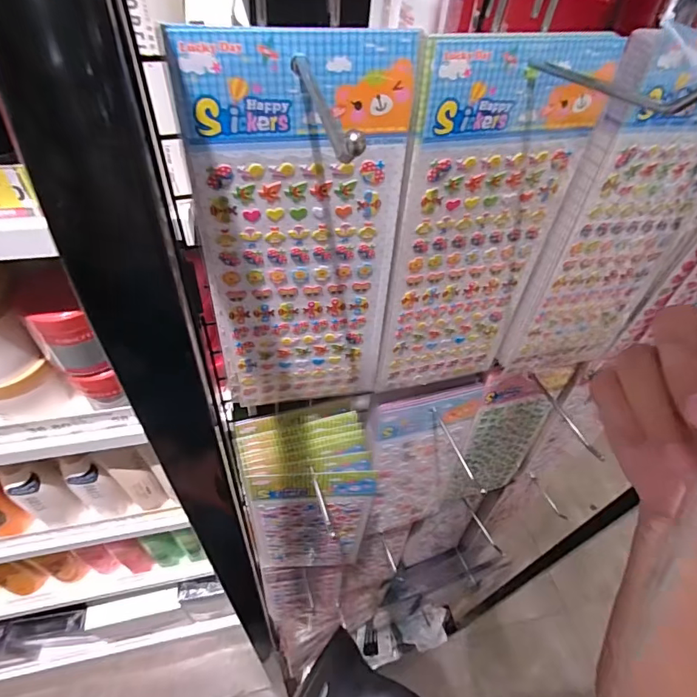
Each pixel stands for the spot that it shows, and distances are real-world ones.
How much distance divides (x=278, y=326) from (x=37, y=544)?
829mm

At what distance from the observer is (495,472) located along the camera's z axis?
1.859ft

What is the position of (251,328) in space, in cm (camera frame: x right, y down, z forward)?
(-6.0, -1.2, 27.9)

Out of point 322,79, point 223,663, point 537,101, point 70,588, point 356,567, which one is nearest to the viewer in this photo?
point 322,79

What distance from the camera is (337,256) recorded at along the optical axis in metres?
0.25

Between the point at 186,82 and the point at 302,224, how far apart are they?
3.14 inches

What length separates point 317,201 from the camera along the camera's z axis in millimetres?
225

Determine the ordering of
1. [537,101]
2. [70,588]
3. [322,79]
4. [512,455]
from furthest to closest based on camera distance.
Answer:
[70,588]
[512,455]
[537,101]
[322,79]

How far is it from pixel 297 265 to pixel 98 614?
1.24 meters

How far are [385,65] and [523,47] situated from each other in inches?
2.56

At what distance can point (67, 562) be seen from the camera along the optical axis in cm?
92.4

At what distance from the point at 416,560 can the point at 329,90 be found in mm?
745

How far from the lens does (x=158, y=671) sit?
1253mm

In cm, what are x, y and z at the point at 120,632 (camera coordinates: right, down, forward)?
(-58.6, 73.0, 115.3)

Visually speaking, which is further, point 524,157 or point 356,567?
point 356,567

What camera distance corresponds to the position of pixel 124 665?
4.107 feet

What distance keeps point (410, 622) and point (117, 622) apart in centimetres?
76.0

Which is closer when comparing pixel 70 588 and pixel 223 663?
pixel 70 588

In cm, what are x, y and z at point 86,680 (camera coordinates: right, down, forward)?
(-71.8, 90.9, 122.8)

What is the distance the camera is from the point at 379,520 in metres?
0.53

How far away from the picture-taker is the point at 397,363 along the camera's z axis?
337 millimetres

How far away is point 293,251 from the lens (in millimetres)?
243

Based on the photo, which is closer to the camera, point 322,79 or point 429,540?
point 322,79
